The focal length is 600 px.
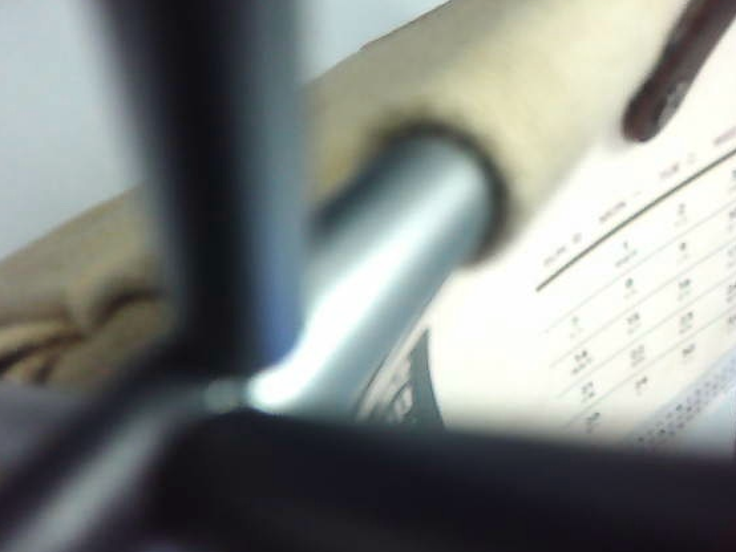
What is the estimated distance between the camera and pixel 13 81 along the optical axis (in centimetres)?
18.7

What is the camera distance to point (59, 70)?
0.643 feet

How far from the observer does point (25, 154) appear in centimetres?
17.8

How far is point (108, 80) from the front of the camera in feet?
0.665

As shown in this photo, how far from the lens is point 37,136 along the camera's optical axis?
18.3 centimetres

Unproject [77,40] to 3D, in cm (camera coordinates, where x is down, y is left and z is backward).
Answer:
(-7.9, 9.7, -20.4)

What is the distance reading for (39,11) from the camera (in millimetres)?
203

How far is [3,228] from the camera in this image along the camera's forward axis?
0.166 meters

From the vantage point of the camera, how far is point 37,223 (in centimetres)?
17.1

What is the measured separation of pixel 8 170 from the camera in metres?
0.174

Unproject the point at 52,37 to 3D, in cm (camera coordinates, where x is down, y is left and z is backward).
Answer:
(-7.8, 10.3, -20.0)
